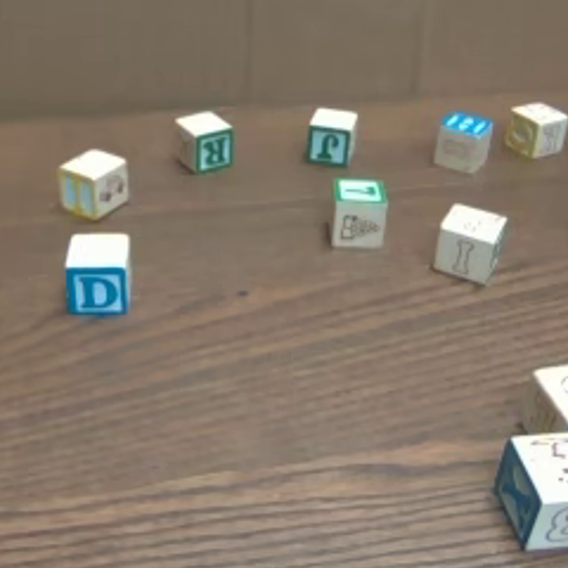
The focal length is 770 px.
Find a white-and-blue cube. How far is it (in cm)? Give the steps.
Location: (100, 249)
Endpoints: (99, 235), (99, 315)
Size in the image = 315 − 235 = 80 px
Physical size ≈ 4.1 cm
Depth = focal length × physical size / size in the image = 770 × 4.1 / 80 = 39.5 cm
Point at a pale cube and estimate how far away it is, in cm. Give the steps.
Location: (474, 230)
Endpoints: (461, 275), (479, 212)
Size in the image = √((479 − 461)² + (275 − 212)²) = 66 px
Physical size ≈ 3.7 cm
Depth = focal length × physical size / size in the image = 770 × 3.7 / 66 = 43.2 cm
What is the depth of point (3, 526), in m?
0.281
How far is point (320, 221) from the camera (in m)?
0.481
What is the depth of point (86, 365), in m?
0.358
